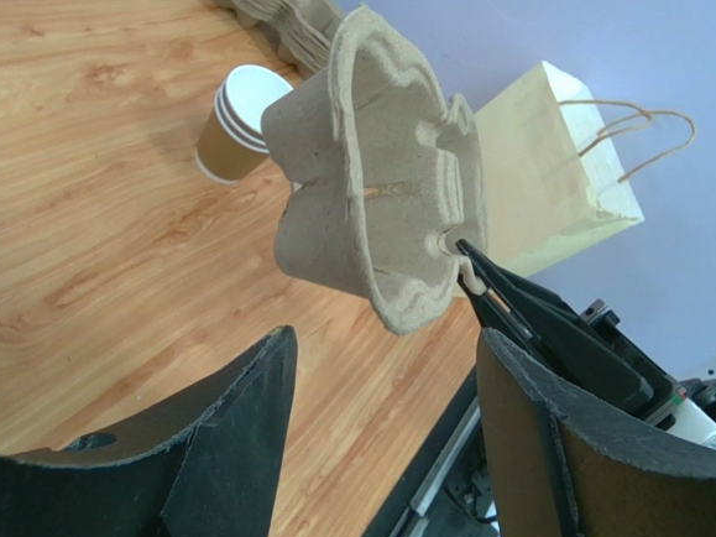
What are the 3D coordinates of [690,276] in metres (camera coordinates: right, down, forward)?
(0.488, 0.012, 0.751)

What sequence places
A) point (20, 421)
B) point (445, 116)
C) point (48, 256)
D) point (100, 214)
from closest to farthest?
point (445, 116) < point (20, 421) < point (48, 256) < point (100, 214)

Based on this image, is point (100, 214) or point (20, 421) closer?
point (20, 421)

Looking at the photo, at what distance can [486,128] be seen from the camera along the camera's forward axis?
715mm

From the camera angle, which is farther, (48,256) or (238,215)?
(238,215)

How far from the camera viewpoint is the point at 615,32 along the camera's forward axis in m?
0.67

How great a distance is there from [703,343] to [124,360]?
0.80 meters

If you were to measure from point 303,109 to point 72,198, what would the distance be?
0.42 meters

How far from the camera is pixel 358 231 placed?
0.547ft

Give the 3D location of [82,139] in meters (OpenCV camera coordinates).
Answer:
(-0.275, -0.129, 0.548)

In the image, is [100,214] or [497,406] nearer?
[497,406]

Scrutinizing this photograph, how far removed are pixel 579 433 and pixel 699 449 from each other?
16mm

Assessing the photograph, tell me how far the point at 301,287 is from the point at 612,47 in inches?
20.06

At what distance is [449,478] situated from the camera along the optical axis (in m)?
0.64

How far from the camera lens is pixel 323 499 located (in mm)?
543

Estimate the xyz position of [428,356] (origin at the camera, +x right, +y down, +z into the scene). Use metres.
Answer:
(0.096, 0.119, 0.717)

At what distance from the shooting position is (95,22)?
24.20 inches

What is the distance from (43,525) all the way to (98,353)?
1.563 ft

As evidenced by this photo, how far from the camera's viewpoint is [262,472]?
0.361 feet

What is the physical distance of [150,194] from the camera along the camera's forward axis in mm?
568

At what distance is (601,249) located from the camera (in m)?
0.81

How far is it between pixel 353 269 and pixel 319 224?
0.02m

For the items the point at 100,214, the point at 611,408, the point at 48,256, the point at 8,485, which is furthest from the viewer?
the point at 100,214
